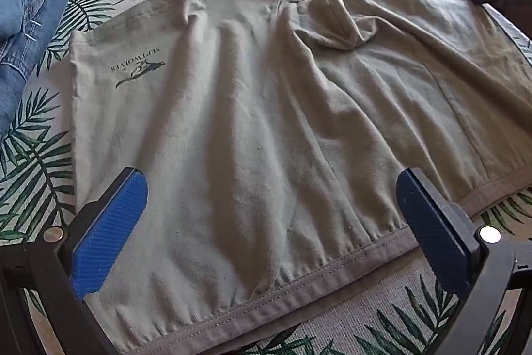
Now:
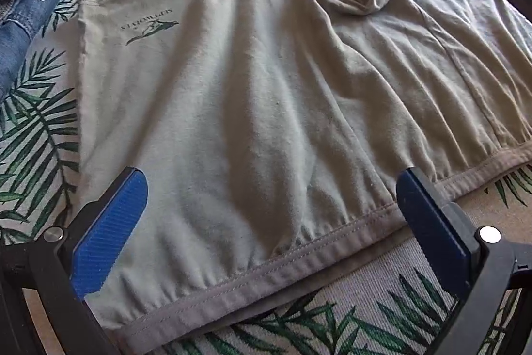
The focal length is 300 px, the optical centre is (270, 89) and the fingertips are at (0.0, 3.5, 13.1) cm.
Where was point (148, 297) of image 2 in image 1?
[142, 331]
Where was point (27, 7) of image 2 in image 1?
[20, 48]
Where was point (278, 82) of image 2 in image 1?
[261, 125]
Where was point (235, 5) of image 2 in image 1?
[220, 42]
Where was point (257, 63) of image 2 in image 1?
[240, 107]
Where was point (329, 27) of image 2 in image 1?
[312, 64]
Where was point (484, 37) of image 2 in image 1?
[474, 61]
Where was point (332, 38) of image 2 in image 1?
[315, 75]
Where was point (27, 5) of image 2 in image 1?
[20, 46]
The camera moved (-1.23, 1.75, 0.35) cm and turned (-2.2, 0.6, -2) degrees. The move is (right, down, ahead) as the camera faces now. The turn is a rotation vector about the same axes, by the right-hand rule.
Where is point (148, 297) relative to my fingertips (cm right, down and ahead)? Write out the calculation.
Same point in image 1: (142, 331)
Lens distortion: too large to triangulate
Depth ≈ 8.5 cm
Right of the camera ≈ -4.5 cm
Down from the camera ≈ 7.7 cm
Offset = (right, down, depth) − fingertips = (-4.5, 7.7, 8.5) − (0.0, 3.5, 13.1) = (-4.5, 4.2, -4.6) cm
Is that point where the fingertips would close? no
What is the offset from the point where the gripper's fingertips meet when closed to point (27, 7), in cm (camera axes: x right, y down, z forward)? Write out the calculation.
Same point in image 1: (20, 48)
Lens distortion: too large to triangulate
Depth ≈ 17.3 cm
Right of the camera ≈ -19.3 cm
Down from the camera ≈ -6.5 cm
Offset = (right, down, depth) − fingertips = (-19.3, -6.5, 17.3) − (0.0, 3.5, 13.1) = (-19.3, -10.0, 4.2) cm
Is that point where the fingertips would close? no
